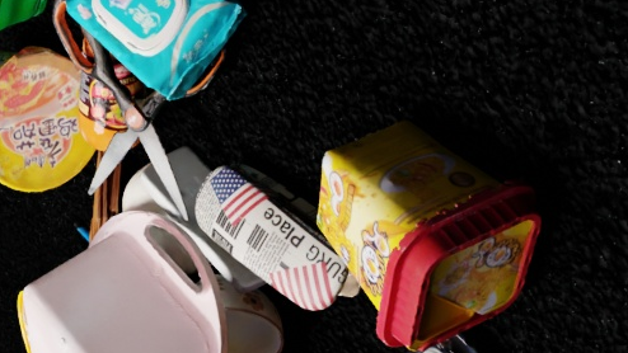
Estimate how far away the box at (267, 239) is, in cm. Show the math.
Endpoints: (203, 180), (354, 295)
Real size ≈ 15.6 cm
Size in the image = √((354 − 203)² + (295 − 180)²) = 190 px
Focal length ≈ 1170 px
Depth = focal length × real size / size in the image = 1170 × 15.6 / 190 = 96.1 cm
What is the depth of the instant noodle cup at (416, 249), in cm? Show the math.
Endpoints: (386, 127), (483, 321)
Real size ≈ 14.6 cm
Size in the image = √((483 − 386)² + (321 − 127)²) = 217 px
Depth = focal length × real size / size in the image = 1170 × 14.6 / 217 = 78.7 cm
